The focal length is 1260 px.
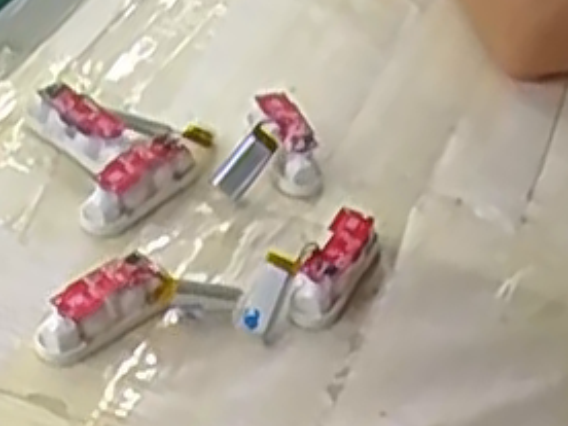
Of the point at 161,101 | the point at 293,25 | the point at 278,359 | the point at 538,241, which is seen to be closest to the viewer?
the point at 278,359

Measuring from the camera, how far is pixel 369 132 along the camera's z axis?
0.603m

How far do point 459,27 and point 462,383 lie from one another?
0.845 feet

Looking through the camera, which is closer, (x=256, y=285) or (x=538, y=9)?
(x=256, y=285)

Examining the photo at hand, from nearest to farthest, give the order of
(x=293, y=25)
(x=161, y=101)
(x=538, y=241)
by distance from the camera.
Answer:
1. (x=538, y=241)
2. (x=161, y=101)
3. (x=293, y=25)

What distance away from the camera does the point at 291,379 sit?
1.584 feet

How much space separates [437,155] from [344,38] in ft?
0.341

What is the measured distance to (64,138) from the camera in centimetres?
56.6

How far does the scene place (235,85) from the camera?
628 millimetres

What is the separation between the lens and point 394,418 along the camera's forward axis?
0.466m

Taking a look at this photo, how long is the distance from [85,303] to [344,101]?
0.650 ft

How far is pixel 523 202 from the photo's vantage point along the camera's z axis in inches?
22.50

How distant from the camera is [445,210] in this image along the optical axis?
0.566 meters

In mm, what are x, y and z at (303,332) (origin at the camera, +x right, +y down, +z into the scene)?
(8, 48, 501)

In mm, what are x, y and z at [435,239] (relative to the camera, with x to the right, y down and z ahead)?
(66, 12, 548)

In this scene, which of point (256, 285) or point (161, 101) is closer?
point (256, 285)

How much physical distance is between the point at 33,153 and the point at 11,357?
12.0 centimetres

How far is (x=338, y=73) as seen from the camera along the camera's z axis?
642 mm

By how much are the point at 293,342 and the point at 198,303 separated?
41mm

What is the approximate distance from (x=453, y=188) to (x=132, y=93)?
0.528 ft

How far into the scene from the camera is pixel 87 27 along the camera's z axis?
0.646m

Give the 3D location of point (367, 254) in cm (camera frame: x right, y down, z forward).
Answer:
(3.5, 1.7, 53.4)

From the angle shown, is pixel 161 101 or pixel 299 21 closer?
pixel 161 101
